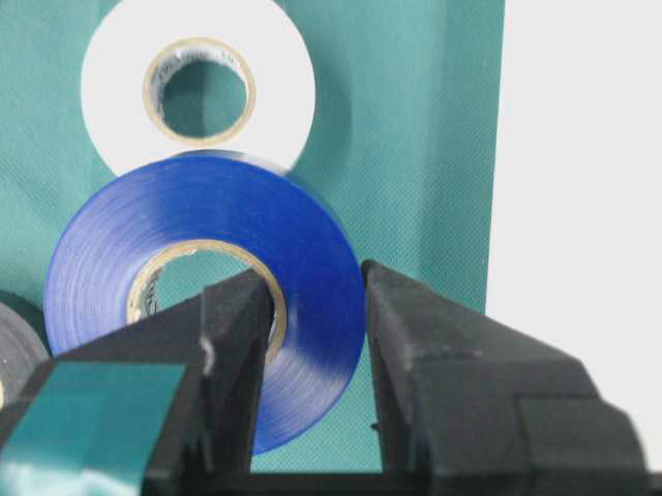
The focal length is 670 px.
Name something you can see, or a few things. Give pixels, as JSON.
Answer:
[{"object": "blue ring-shaped tape roll", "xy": [207, 280]}]

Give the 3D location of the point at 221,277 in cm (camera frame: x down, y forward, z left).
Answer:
(0.7, 24.0, 3.7)

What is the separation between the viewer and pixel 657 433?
0.23m

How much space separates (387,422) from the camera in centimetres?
11.9

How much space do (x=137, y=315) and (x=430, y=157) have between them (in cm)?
13.5

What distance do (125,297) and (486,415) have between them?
92 millimetres

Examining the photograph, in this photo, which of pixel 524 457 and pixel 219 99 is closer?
pixel 524 457

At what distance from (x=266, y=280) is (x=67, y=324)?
4.4cm

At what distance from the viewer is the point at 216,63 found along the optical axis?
23.9 centimetres

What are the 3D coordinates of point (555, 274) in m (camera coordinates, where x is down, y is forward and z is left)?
(0.006, 0.244, -0.084)

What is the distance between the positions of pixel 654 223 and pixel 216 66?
168 millimetres

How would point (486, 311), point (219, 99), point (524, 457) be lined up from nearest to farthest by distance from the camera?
point (524, 457)
point (486, 311)
point (219, 99)

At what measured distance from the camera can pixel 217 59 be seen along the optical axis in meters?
0.23

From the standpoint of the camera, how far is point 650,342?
245mm

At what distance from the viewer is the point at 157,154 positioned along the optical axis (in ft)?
0.72

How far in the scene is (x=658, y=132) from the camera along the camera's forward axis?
0.803ft

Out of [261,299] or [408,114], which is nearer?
[261,299]

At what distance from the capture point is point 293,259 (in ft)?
0.47
